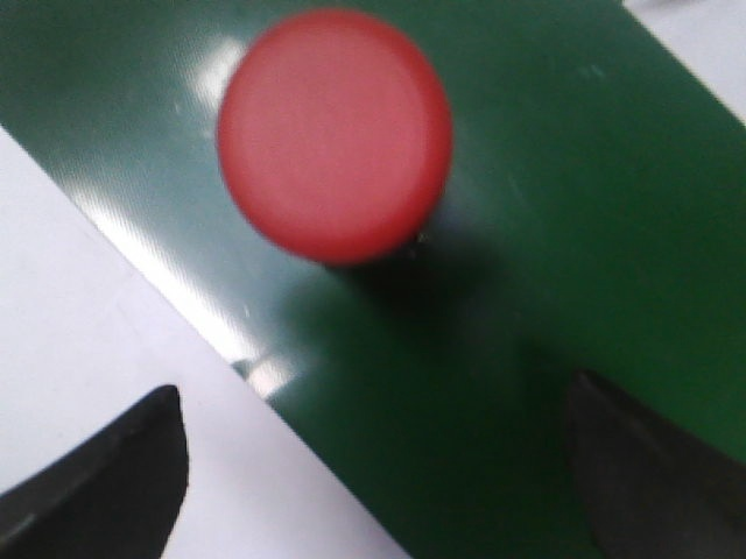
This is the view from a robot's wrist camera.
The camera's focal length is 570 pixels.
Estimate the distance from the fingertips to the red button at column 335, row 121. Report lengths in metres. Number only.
0.067
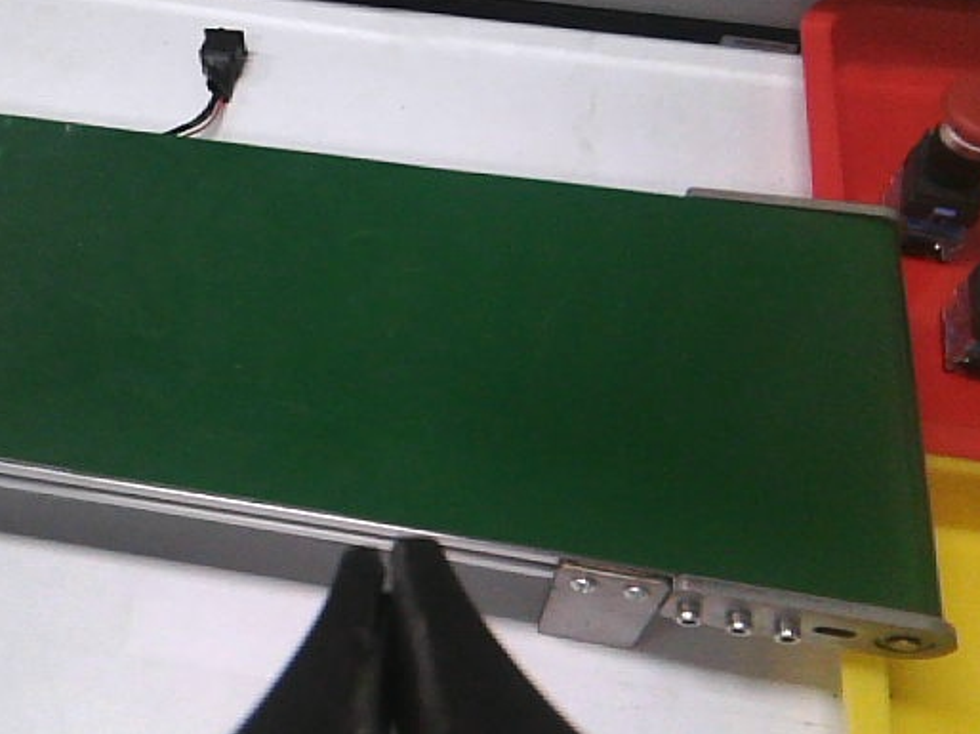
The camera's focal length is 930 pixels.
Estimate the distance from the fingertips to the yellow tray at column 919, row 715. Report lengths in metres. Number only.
0.282
